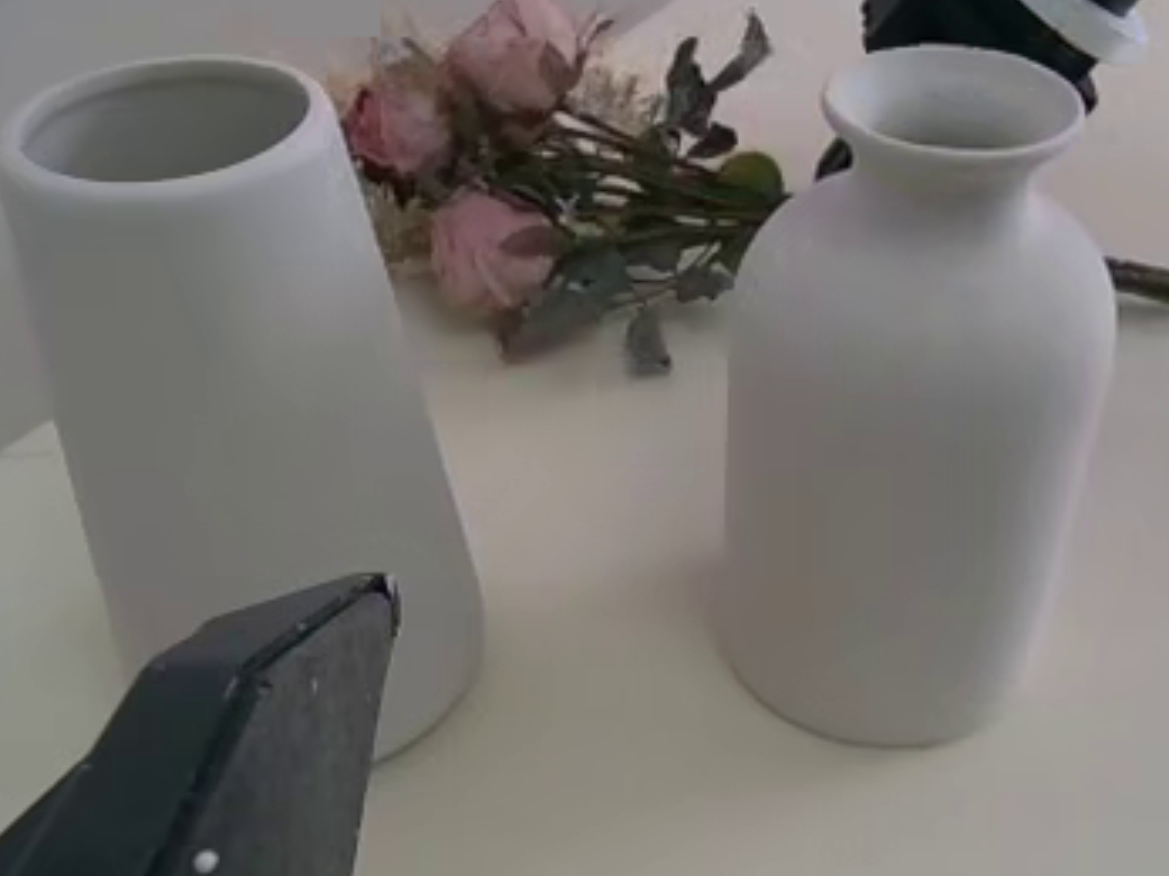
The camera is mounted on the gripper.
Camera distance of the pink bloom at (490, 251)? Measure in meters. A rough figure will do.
Roughly 0.42 m.
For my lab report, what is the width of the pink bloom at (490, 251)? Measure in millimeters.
Looks like 40 mm.
